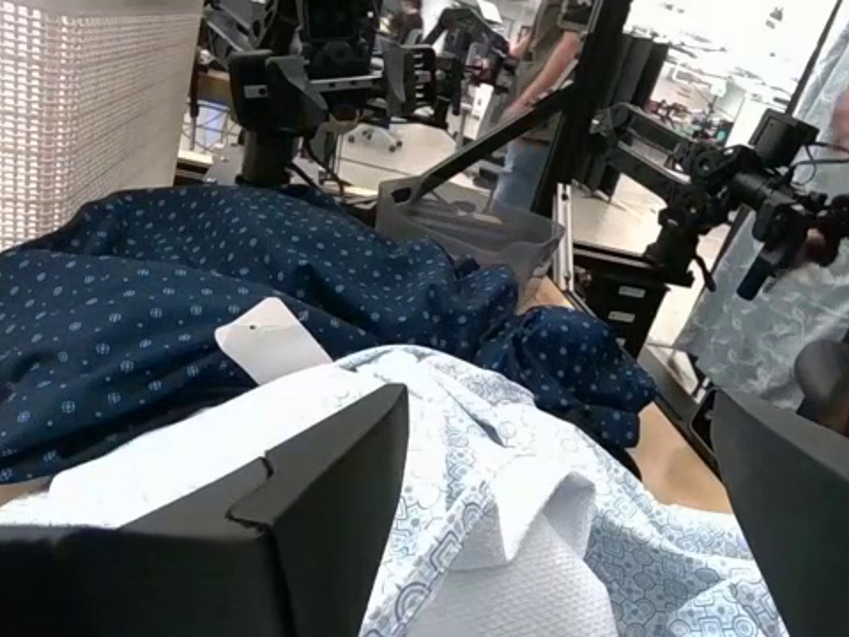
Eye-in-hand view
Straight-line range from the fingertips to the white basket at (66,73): 37.1 centimeters.
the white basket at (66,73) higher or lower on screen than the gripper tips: Higher.
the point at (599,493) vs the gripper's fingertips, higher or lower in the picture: Lower.
